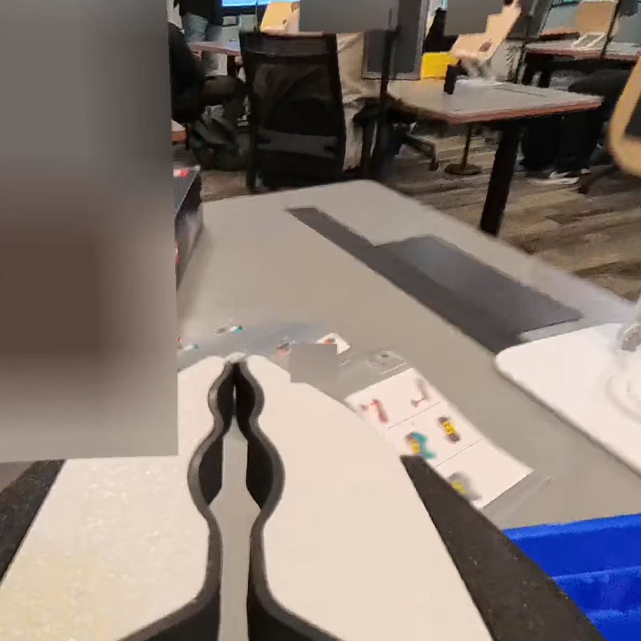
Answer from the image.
(1) How far is it from the spot at x=473, y=322 over to the spot at x=518, y=191, in centimetres?
Solution: 363 cm
(2) Looking at this photo, is the spot at x=347, y=518 farther from the camera than the spot at x=532, y=51? Return a boolean.
Solution: false
(3) How much distance separates the camera from the spot at x=581, y=237, in centimetres?
Solution: 327 cm
(4) Estimate depth: the spot at x=518, y=191. In centimetres, please.
Solution: 397 cm
